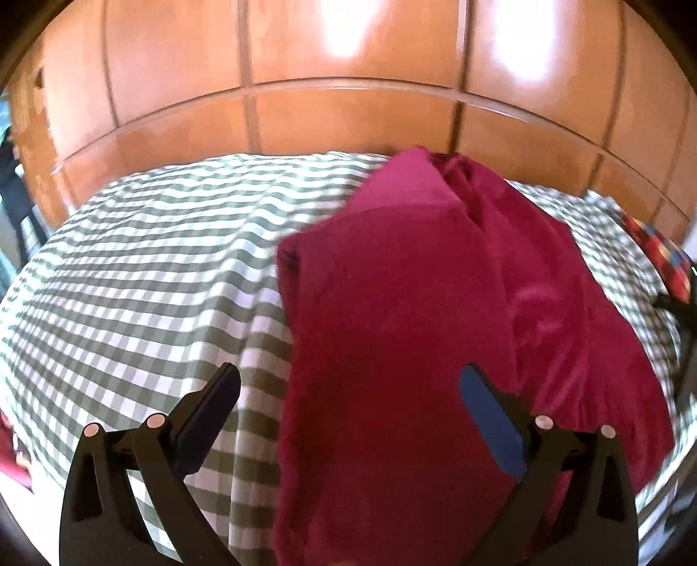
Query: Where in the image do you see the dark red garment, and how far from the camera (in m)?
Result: [405, 314], 0.19 m
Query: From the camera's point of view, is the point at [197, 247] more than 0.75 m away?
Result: no
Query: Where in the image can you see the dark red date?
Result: not found
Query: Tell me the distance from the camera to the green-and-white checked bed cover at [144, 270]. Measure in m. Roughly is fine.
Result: roughly 0.28 m
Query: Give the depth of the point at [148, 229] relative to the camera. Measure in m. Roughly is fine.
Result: roughly 0.34 m
